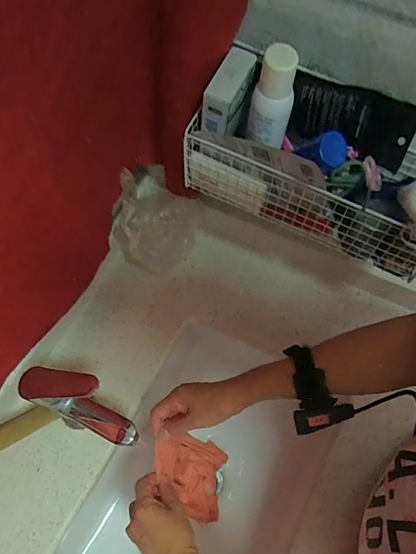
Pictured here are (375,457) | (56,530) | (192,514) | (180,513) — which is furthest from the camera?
(192,514)

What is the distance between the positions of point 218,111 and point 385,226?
0.22 meters

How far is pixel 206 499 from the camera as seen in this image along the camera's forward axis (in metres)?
0.63

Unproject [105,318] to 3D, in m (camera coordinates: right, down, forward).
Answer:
(-0.170, 0.077, 0.659)

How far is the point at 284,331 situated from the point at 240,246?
0.18 m

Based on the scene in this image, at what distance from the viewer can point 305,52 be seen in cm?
46.8

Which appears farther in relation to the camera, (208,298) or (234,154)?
(208,298)

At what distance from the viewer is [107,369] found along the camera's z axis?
61.4 centimetres

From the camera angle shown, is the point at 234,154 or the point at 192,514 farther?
the point at 192,514

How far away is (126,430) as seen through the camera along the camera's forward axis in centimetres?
46.1

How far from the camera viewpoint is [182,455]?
0.66 meters

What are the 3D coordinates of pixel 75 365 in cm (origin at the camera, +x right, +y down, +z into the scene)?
(-21.3, 14.8, 61.8)

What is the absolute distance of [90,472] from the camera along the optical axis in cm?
52.9

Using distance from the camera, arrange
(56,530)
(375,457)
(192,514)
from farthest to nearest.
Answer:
(192,514), (375,457), (56,530)

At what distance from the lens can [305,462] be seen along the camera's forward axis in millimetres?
550

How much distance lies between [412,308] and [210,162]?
41.3cm

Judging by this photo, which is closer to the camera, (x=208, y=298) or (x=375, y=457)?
(x=375, y=457)

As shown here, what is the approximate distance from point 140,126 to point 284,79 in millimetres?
247

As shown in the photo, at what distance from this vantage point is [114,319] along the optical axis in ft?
2.15

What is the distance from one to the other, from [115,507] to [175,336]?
0.34m

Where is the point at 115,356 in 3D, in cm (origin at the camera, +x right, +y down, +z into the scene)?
(-15.0, 13.5, 62.6)

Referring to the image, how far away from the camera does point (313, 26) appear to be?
0.45 m

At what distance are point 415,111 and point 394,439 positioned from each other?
0.43 m
